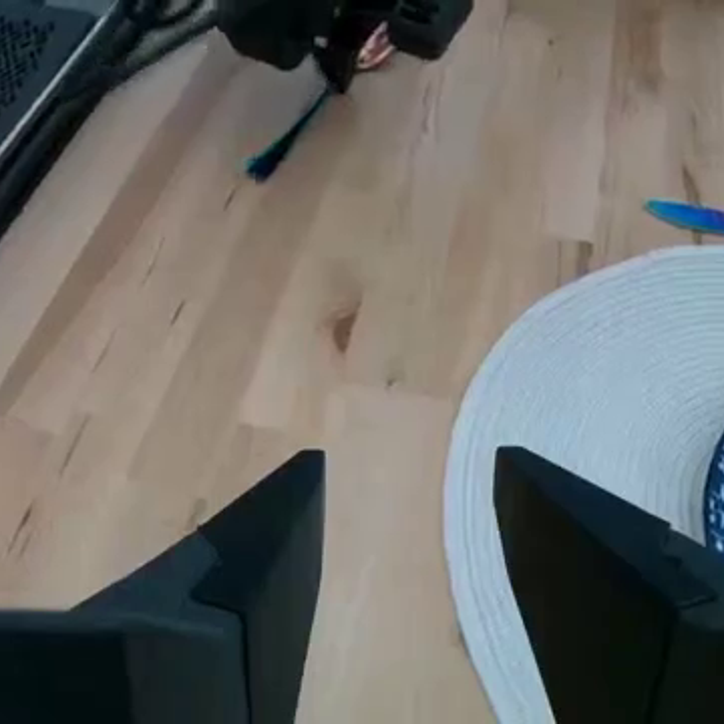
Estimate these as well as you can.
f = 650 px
How much lateral travel brings the tool tip in line with the blue utensil @ (702, 220), in millimetres? Number only. Positive means left.

-218

What's the z-distance of the blue utensil @ (702, 220) from the camera, in millimetres? Number only.

429

In the end effector frame, what up/down move lines me up with the blue utensil @ (702, 220), in millimetres? Number only. Positive means down.

-1

